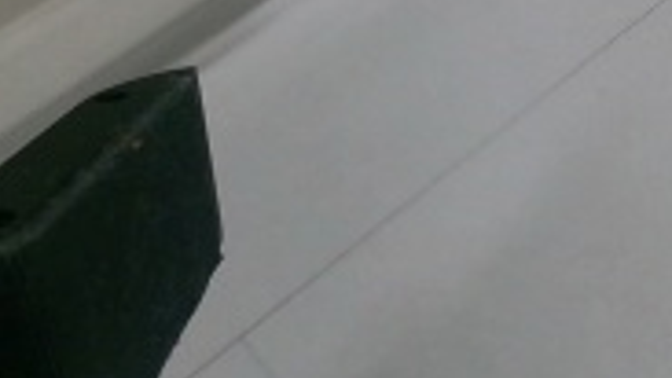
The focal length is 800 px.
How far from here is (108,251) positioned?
8.1 cm

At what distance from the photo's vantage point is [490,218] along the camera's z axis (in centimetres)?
16.6

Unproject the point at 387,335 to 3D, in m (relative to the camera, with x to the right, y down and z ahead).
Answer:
(0.011, 0.029, 0.157)

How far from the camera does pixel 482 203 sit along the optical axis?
16.7 cm

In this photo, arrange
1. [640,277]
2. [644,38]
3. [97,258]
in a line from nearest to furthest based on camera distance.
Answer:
1. [97,258]
2. [640,277]
3. [644,38]

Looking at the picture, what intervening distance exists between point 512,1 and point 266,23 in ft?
0.196

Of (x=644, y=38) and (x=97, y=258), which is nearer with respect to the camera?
(x=97, y=258)

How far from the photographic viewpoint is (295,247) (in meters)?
0.169

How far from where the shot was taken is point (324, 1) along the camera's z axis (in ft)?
0.652

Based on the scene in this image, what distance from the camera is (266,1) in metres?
0.201

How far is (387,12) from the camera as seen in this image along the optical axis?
0.639ft

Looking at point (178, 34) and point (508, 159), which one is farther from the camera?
point (178, 34)

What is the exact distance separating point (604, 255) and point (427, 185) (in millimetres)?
40

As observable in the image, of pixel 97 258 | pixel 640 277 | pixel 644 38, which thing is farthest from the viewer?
pixel 644 38

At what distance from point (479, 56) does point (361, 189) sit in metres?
0.044

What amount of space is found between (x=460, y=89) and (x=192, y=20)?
0.068 m

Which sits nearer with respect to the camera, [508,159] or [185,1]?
[508,159]

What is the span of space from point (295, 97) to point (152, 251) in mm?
102

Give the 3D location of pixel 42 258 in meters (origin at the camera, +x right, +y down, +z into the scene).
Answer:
(-0.024, 0.006, 0.072)

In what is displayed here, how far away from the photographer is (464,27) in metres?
0.190

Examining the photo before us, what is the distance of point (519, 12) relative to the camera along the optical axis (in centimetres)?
18.9

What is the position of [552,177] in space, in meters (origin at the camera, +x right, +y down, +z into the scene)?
(0.047, -0.002, 0.168)

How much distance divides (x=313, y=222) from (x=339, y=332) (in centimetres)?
2.5
